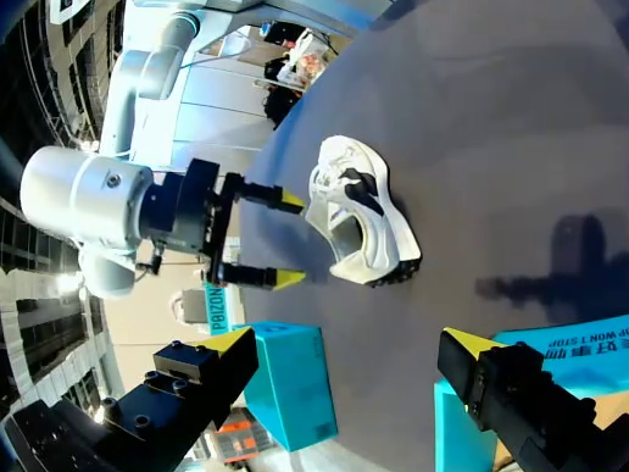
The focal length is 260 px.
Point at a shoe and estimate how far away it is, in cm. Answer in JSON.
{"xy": [358, 212], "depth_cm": 34.3}
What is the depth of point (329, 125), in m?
0.555
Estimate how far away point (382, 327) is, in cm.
41.9
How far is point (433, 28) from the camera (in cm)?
31.9
